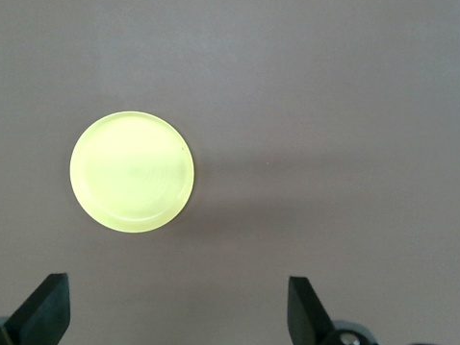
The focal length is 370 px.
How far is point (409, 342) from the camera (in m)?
0.608
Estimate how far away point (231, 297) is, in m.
0.599
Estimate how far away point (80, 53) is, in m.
0.553
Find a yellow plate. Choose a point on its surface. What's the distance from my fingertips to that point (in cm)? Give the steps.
Where the fingertips would meet: pixel (181, 283), depth ~ 16.4 cm
Yellow plate: pixel (132, 172), depth ~ 56.9 cm
Ahead = object depth - fingertip depth = 56.9 - 16.4 = 40.5 cm
Right of the fingertips ~ -10.2 cm
Down from the fingertips ~ -2.3 cm
Distance = sqrt(ahead**2 + right**2 + down**2) = sqrt(40.5**2 + (-10.2)**2 + (-2.3)**2) = 41.8 cm
